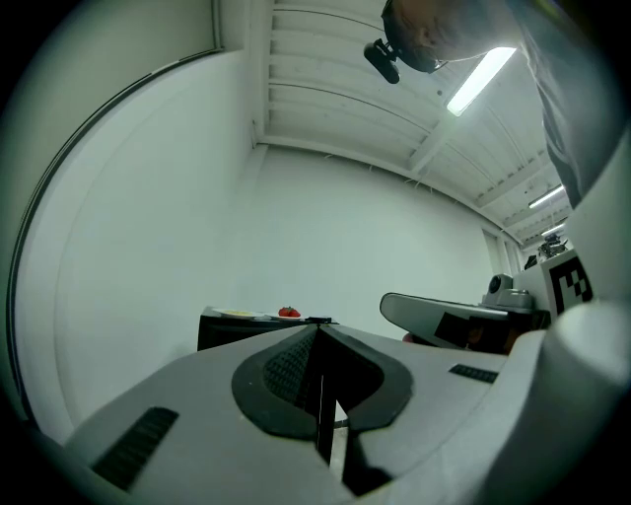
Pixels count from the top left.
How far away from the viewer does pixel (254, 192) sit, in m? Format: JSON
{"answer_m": 1.286}
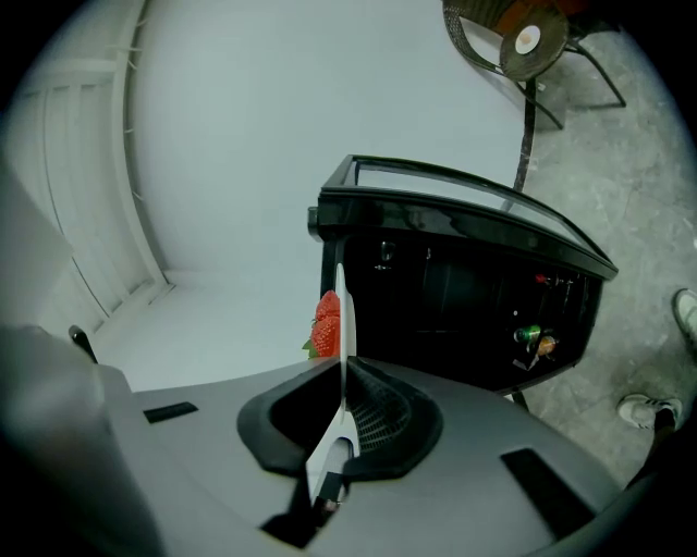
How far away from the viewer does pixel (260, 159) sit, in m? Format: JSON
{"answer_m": 0.689}
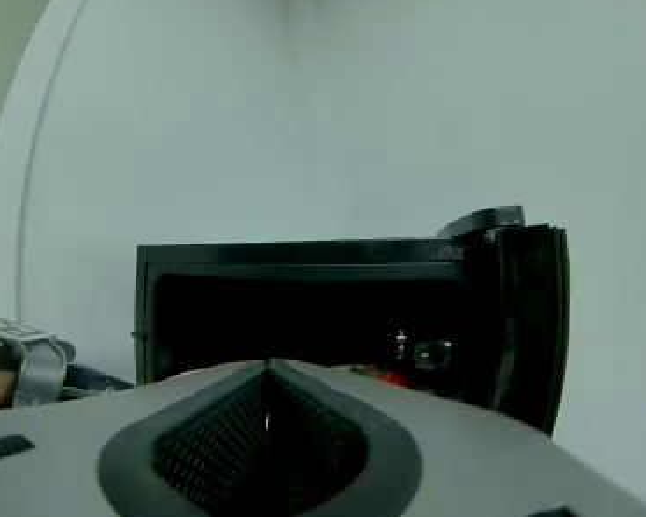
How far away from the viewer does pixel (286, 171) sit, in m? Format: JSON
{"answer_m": 0.991}
